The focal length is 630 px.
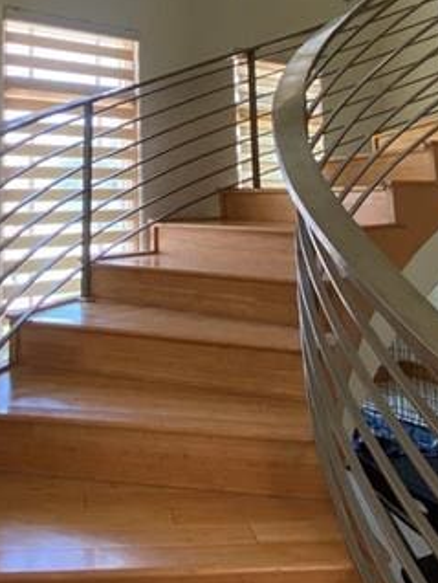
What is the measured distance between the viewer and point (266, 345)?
219cm

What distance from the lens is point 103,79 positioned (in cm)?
337

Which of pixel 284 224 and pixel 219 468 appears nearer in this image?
pixel 219 468

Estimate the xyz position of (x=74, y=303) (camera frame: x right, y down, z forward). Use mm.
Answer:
(-607, 42, 2667)

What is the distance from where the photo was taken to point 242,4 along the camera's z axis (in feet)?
13.4

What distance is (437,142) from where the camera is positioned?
2.71 m

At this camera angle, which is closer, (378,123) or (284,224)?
(284,224)

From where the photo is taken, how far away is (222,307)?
2.57 metres

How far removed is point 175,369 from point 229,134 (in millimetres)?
2160

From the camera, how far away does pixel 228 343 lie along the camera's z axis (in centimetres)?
221

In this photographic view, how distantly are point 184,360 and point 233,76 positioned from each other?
7.73 ft

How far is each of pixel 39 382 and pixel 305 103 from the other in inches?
50.0

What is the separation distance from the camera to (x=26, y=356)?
2307 millimetres

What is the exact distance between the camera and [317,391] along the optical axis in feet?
5.58

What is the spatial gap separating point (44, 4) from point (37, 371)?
194 cm

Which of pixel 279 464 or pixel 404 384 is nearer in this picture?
pixel 404 384

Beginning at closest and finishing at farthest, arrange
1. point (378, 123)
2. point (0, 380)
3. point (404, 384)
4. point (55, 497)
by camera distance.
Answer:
point (404, 384) → point (55, 497) → point (0, 380) → point (378, 123)

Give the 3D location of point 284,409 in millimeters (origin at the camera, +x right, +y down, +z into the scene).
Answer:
(179, 328, 2121)

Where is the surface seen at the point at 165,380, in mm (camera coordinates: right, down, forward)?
(-191, 276, 2256)

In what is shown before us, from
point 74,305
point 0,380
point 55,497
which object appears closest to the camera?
point 55,497

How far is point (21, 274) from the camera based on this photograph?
10.1 feet

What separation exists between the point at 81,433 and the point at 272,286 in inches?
36.3

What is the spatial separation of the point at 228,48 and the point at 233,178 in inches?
34.2
